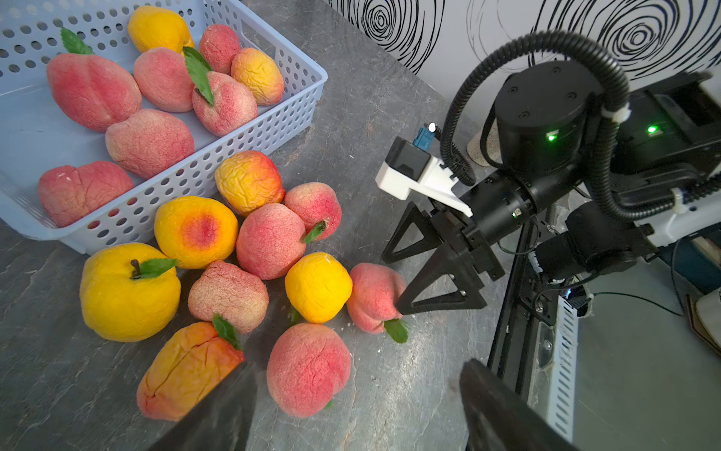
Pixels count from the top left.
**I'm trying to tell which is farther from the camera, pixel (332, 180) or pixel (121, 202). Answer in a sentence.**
The more distant is pixel (332, 180).

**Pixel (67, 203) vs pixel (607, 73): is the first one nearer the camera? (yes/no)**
no

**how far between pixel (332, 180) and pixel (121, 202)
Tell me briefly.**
0.242 m

